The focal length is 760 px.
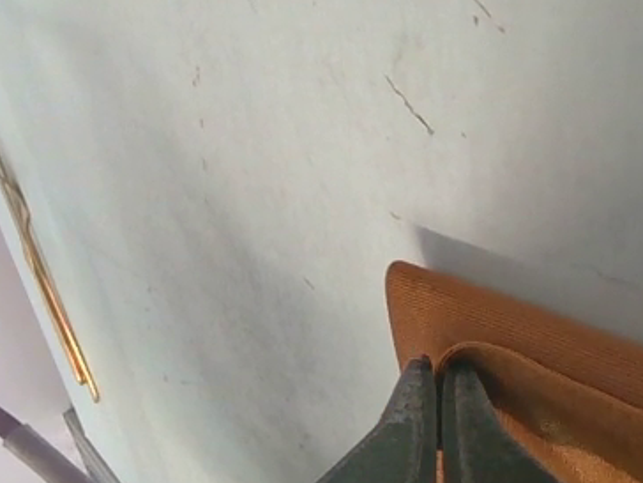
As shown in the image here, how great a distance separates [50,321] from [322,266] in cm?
48.7

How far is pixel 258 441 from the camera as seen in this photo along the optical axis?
12.21 inches

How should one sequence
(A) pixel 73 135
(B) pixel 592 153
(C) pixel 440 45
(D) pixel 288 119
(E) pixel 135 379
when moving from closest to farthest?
(B) pixel 592 153
(C) pixel 440 45
(D) pixel 288 119
(A) pixel 73 135
(E) pixel 135 379

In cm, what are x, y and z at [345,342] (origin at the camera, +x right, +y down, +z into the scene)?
(0.7, 2.7, 20.8)

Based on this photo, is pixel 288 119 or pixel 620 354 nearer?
pixel 620 354

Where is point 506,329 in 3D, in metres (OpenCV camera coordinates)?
(0.035, 0.017, 0.141)

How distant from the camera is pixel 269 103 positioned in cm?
19.4

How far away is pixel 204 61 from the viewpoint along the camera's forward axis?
0.712 ft

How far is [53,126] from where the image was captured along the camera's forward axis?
0.388 meters

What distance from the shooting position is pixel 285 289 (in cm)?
22.9

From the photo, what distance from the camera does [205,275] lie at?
28.4 cm

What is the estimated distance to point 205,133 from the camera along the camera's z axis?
0.235 metres

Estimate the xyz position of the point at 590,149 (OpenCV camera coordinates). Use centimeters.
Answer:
(4.1, -1.4, 11.1)

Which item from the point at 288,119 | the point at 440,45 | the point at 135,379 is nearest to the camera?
the point at 440,45

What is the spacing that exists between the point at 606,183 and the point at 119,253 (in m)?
0.299

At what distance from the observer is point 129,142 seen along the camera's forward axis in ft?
0.986

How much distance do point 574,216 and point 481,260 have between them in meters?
0.028

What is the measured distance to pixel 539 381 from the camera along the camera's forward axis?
133mm

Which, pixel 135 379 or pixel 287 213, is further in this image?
pixel 135 379

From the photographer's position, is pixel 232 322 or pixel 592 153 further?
pixel 232 322

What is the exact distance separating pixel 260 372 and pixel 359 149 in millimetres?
131

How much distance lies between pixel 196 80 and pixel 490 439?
0.156 m

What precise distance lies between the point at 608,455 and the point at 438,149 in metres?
0.064
